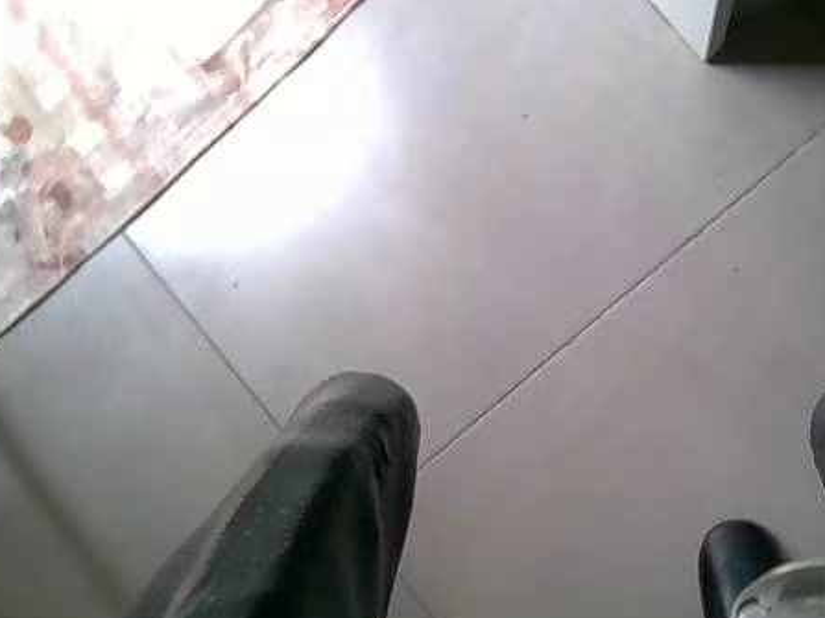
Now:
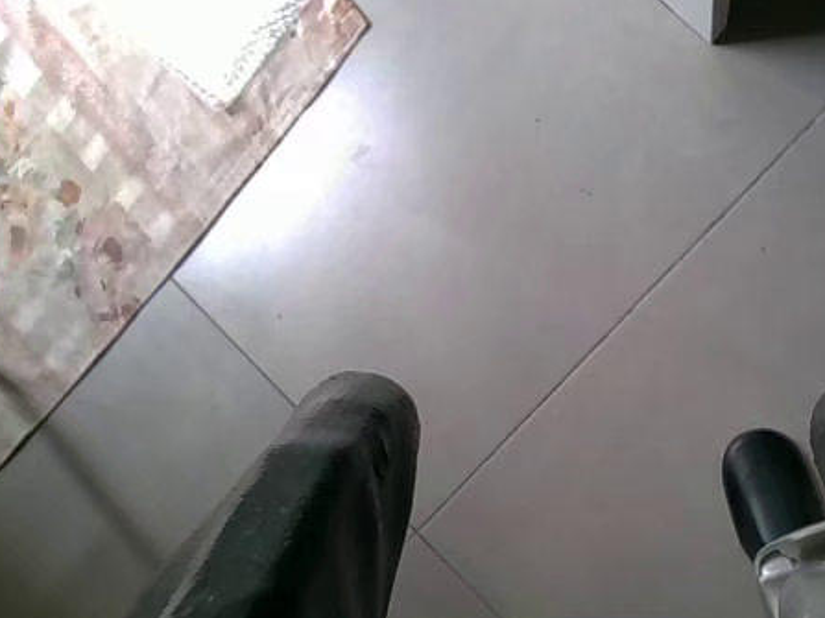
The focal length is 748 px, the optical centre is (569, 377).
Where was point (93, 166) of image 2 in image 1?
[49, 106]
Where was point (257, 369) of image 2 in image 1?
[205, 337]
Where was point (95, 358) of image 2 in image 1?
[27, 308]
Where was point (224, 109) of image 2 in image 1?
[200, 64]
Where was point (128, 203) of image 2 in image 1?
[84, 149]
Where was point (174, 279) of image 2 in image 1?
[125, 234]
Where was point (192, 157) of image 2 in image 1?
[160, 110]
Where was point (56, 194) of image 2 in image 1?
[4, 130]
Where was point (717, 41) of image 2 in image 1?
[710, 60]
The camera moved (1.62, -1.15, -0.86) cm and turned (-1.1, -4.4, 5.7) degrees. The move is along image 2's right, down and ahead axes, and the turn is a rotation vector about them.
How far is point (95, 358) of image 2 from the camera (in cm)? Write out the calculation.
In image 1: (27, 308)
Lens distortion: small
Corrected for the turn = (27, 308) rotated by (1.1, 4.4, -5.7) degrees = (105, 346)
Disparity in y = 346 - 358 = -12 px
Pixels from centre = 346 - 377 = -31 px
Depth = (focal length × move down - pixels from centre × move ahead) / disparity = (748 × (-1.15) - (-31) × (-0.86)) / (-12) = (-860.2 - 26.66) / (-12) = -886.86 / (-12) = 73.9 cm
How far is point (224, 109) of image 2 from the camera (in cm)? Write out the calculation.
In image 1: (200, 64)
Lens distortion: small
Corrected for the turn = (200, 64) rotated by (1.1, 4.4, -5.7) degrees = (238, 93)
Disparity in y = 93 - 109 = -16 px
Pixels from centre = 93 - 377 = -284 px
Depth = (focal length × move down - pixels from centre × move ahead) / disparity = (748 × (-1.15) - (-284) × (-0.86)) / (-16) = (-860.2 - 244.24) / (-16) = -1104.44 / (-16) = 69.0 cm
